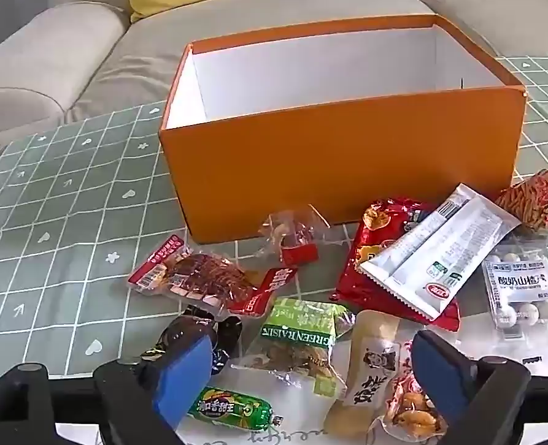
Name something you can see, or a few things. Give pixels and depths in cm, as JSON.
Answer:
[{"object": "green raisin packet", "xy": [301, 340], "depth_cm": 26.6}, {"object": "tan pouch", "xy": [368, 383], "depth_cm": 27.0}, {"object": "orange box", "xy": [340, 165], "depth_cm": 35.0}, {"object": "red bag", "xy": [371, 245], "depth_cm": 33.6}, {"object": "long white sachet", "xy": [439, 251], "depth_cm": 31.1}]

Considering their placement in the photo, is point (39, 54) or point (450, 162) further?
point (39, 54)

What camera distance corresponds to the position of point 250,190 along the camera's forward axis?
1.186ft

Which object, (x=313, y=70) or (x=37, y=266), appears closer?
(x=37, y=266)

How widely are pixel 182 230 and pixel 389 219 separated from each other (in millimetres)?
189

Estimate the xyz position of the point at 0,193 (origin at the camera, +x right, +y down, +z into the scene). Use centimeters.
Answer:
(-36.5, -4.0, 53.0)

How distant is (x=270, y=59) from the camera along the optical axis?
1.642 ft

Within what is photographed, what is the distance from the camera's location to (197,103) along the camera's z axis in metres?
0.49

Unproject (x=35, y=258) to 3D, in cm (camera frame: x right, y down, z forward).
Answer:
(-24.5, 3.6, 42.3)

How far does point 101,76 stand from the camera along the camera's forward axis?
790 millimetres

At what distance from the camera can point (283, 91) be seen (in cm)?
52.8

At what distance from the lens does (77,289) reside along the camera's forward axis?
15.02 inches

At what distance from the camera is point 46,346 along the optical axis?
337mm

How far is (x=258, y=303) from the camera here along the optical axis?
12.40 inches

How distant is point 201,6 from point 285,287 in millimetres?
892

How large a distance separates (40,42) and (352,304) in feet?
2.95

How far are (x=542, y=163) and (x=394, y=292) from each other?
265 millimetres

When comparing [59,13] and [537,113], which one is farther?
[59,13]
